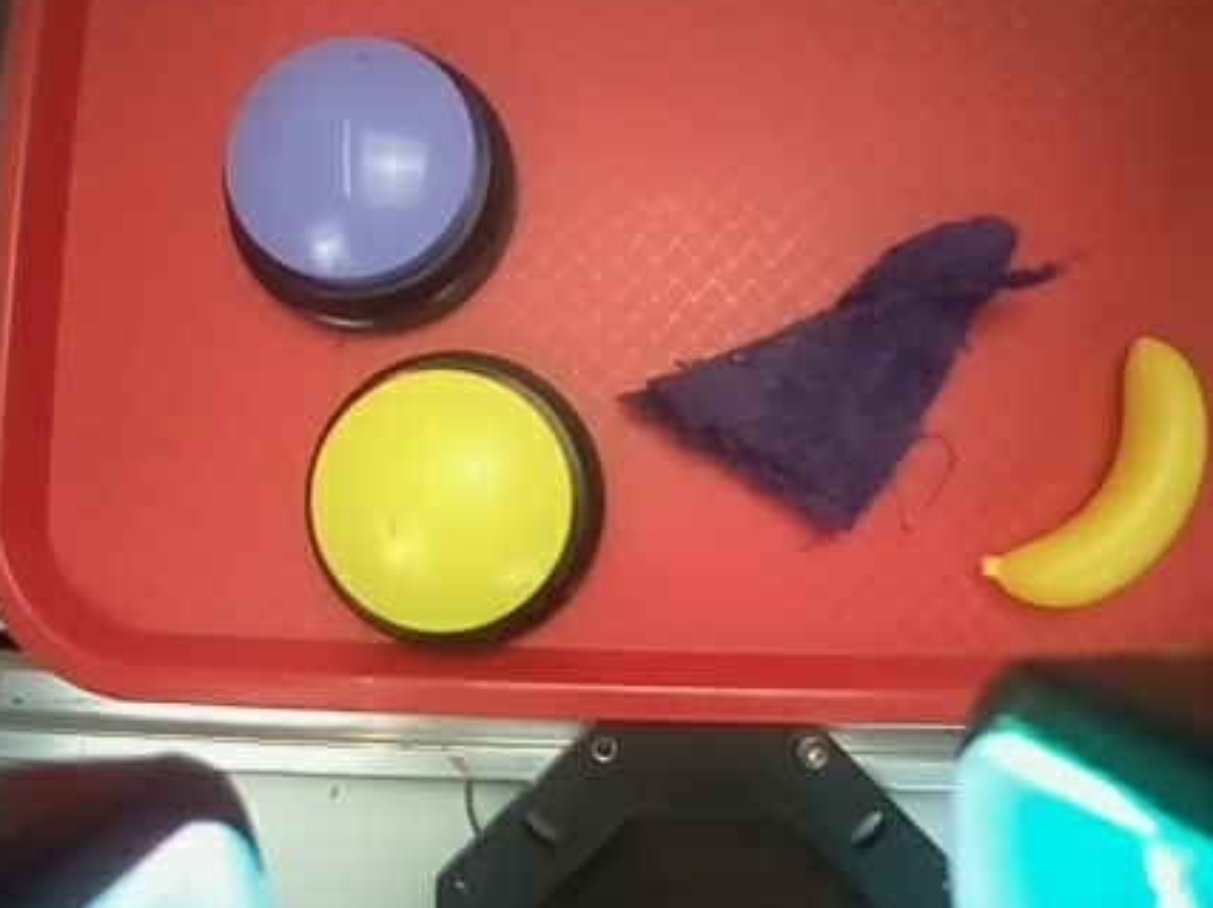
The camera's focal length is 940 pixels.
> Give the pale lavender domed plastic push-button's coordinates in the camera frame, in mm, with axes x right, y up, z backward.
(-69, 84, -251)
